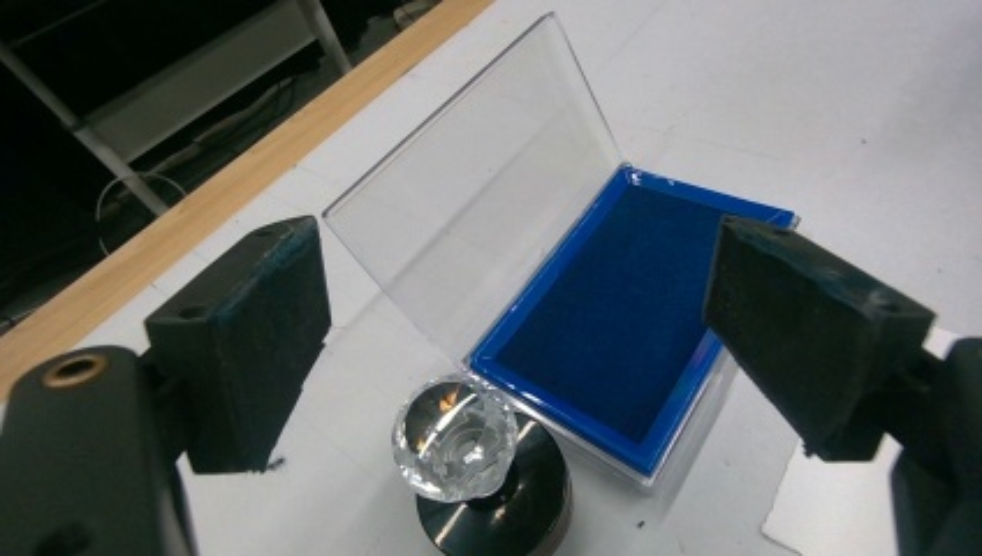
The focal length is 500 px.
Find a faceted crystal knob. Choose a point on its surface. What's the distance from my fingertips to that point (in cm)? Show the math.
Where the fingertips would meet: at (513, 256), depth ≈ 10.8 cm
Faceted crystal knob: at (455, 432), depth ≈ 13.3 cm
Forward = object depth - fingertip depth = 13.3 - 10.8 = 2.5 cm
Right of the fingertips ≈ -1.4 cm
Down from the fingertips ≈ 4.5 cm
Distance = √(forward² + right² + down²) = √(2.5² + (-1.4)² + 4.5²) = 5.3 cm
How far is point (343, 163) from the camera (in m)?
0.347
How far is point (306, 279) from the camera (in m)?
0.092
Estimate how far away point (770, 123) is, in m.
0.276
